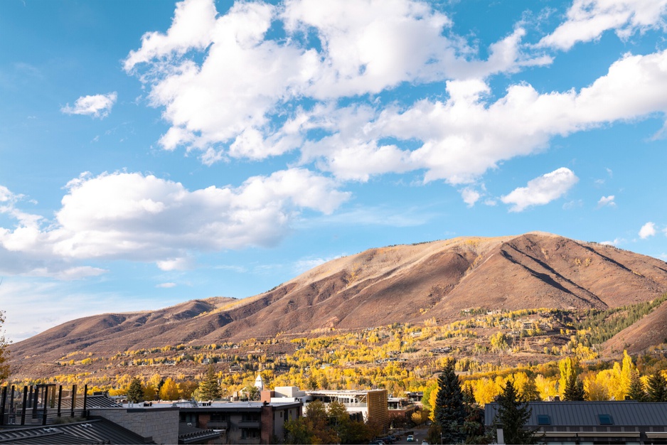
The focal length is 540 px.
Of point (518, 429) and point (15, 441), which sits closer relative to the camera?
point (15, 441)

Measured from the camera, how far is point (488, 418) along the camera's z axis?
6391cm

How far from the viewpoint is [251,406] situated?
77.1m

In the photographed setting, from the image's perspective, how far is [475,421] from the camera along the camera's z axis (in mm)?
44750

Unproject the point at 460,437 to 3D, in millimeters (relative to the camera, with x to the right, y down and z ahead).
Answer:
(16253, 27544, 68750)

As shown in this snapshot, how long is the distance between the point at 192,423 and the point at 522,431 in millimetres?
50198

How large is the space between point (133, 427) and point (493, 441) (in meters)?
25.1

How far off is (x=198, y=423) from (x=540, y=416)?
149ft

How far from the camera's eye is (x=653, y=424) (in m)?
57.2

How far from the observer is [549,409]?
62812mm

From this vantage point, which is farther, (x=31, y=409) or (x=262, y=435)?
(x=262, y=435)

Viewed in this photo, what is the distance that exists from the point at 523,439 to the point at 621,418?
27.3m

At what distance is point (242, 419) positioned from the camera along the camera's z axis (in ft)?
250

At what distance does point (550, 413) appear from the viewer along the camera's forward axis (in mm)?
62156

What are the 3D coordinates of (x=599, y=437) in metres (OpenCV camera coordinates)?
(29.16, 23.55, 58.78)

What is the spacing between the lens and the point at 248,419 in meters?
76.3

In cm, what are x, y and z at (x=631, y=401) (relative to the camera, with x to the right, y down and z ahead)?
(3448, 2075, 6206)

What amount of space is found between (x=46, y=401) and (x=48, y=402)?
17.3ft

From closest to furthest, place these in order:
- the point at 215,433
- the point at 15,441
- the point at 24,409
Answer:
the point at 15,441 < the point at 24,409 < the point at 215,433

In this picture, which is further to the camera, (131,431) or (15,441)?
(131,431)

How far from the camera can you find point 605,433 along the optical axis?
5850 cm

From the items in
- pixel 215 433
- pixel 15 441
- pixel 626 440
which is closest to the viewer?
pixel 15 441

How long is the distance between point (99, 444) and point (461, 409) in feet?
194
